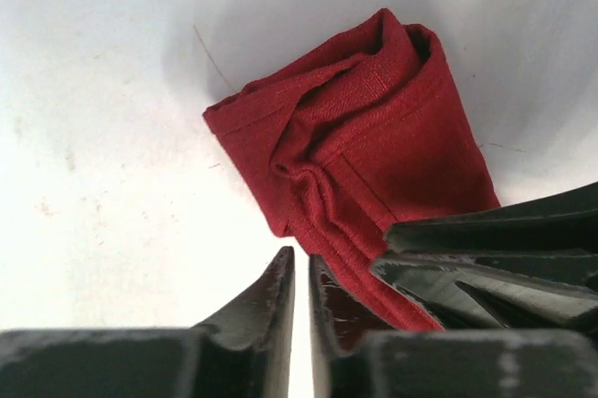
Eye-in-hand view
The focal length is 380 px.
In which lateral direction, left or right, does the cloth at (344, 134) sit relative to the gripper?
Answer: right
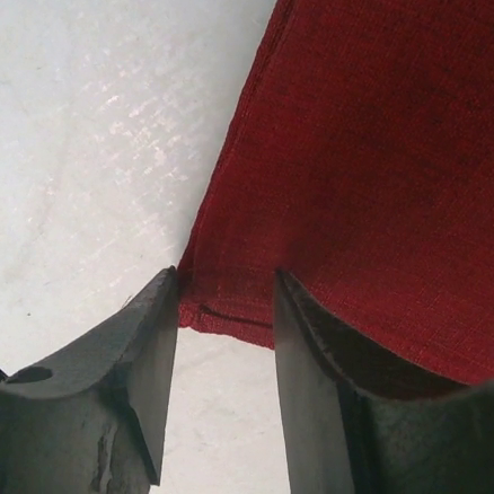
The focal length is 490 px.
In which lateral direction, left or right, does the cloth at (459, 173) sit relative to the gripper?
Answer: right
